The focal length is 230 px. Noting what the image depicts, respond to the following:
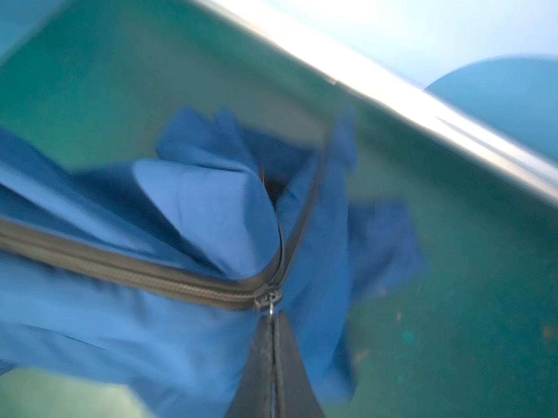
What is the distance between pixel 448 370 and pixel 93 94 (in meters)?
0.747

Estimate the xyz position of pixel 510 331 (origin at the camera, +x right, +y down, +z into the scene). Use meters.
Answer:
(0.349, 0.173, 0.386)

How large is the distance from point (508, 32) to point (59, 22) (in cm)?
79.8

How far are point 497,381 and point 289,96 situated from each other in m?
0.532

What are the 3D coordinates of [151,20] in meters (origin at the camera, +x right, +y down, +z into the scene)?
(-0.276, -0.380, 0.465)

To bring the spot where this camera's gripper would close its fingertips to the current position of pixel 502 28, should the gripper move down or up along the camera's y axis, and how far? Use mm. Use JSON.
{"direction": "up", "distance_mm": 251}

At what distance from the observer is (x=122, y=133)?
41.6 cm

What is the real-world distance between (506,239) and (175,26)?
0.726 metres

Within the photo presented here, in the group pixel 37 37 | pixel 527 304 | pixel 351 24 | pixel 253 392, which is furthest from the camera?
pixel 37 37

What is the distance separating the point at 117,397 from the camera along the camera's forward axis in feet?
1.117

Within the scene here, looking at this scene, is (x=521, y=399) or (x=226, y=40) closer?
(x=521, y=399)

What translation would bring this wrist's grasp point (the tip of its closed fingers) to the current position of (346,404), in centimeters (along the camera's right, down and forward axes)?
(9.9, 21.2, 25.8)

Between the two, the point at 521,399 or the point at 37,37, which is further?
the point at 37,37

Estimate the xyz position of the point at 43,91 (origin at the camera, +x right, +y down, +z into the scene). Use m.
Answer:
(-0.465, -0.217, 0.426)

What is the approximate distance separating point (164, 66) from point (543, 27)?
1.866ft

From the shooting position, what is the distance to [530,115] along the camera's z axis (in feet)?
1.143

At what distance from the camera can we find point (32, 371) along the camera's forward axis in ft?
1.121

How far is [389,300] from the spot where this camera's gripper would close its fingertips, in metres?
0.348

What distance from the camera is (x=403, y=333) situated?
0.378 metres

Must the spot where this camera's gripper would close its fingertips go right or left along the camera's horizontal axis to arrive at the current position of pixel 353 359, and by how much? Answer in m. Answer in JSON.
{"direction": "right", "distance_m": 0.115}

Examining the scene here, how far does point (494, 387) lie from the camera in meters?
0.371

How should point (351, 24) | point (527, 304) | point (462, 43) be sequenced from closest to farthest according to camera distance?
point (462, 43), point (351, 24), point (527, 304)

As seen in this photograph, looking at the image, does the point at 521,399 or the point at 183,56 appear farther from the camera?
the point at 183,56

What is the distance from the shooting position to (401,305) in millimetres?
385

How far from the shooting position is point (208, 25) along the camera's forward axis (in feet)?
1.530

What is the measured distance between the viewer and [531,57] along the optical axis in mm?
294

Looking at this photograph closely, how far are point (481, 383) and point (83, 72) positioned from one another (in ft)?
2.773
